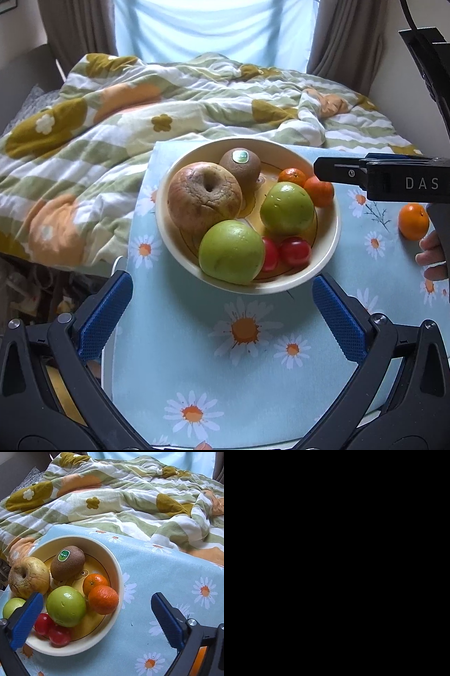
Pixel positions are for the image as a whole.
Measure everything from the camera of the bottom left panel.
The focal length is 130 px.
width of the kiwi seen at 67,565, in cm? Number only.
4.5

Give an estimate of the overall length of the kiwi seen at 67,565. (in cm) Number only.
6.6

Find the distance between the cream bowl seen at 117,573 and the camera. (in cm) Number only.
17.7

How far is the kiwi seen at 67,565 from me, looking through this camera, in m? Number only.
0.199

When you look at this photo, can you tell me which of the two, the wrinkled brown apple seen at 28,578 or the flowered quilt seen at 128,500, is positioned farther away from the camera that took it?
flowered quilt

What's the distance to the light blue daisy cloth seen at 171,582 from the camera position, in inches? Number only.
7.2

